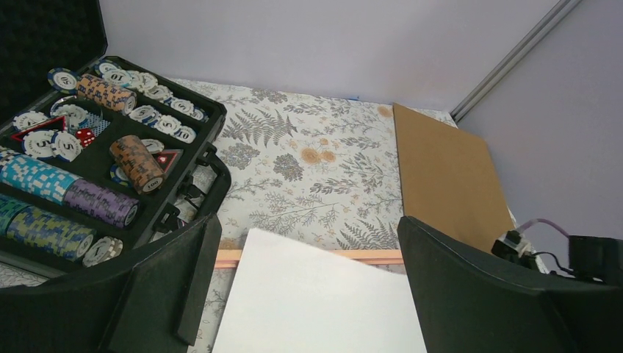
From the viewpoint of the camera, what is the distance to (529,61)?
0.785 metres

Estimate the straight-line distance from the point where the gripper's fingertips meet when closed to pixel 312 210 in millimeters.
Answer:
402

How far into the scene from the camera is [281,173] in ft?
1.872

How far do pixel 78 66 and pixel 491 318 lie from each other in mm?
590

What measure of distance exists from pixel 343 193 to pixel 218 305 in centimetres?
29.7

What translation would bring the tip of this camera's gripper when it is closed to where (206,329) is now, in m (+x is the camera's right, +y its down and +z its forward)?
(-0.130, 0.166, 0.238)

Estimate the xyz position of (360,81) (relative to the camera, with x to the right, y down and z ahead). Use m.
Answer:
(0.113, -0.233, 0.752)

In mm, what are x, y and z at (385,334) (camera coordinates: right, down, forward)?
(108, 232, 469)

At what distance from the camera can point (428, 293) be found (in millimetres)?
110

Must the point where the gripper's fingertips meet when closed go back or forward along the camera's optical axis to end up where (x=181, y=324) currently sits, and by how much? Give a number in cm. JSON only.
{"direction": "back", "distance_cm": 4.3}

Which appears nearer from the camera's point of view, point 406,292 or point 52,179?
point 52,179

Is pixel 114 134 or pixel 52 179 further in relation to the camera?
pixel 114 134

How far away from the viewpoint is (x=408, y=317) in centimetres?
50.0

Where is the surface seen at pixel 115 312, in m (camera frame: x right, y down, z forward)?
(-0.045, 0.030, 0.072)

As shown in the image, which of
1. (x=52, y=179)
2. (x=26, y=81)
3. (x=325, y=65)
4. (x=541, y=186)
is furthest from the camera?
(x=541, y=186)

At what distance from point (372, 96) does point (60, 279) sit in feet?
2.624

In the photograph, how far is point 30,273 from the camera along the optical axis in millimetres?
341

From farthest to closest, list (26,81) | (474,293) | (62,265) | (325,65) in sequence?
(325,65)
(26,81)
(62,265)
(474,293)

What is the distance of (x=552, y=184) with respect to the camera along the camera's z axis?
74.8cm

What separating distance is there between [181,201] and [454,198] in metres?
0.568

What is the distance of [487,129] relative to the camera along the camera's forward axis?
2.926 ft

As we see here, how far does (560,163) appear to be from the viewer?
0.733m

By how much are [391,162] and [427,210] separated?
0.129 meters

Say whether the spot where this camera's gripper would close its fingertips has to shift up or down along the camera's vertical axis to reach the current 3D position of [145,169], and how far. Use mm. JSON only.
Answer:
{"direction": "up", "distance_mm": 31}

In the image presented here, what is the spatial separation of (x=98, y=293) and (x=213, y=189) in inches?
16.62

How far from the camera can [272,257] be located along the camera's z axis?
1.552 ft

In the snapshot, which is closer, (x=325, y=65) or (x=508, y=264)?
(x=508, y=264)
